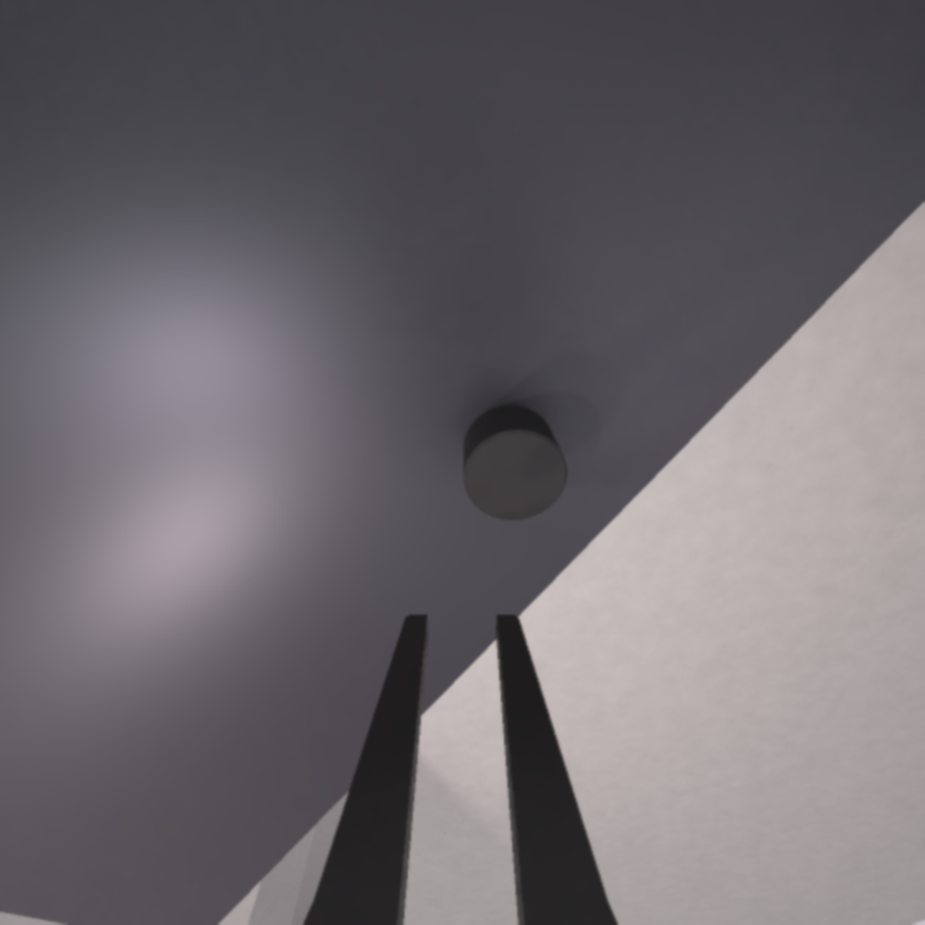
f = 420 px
left/right shift for the cylinder (cm):
right 1.6
lateral and vertical gripper move to the spot at (43, 360) (cm):
left 14.5 and up 5.9
the cylinder depth along approach from fingertips (cm):
3.7
lateral correction for the spot at (628, 83):
right
Hand cam up/down from the gripper axis for the spot at (628, 83):
up
L/R of the spot at (542, 70) w.r.t. gripper:
right
forward distance from the gripper tips along the tool axis to the spot at (43, 360) (cm):
6.1
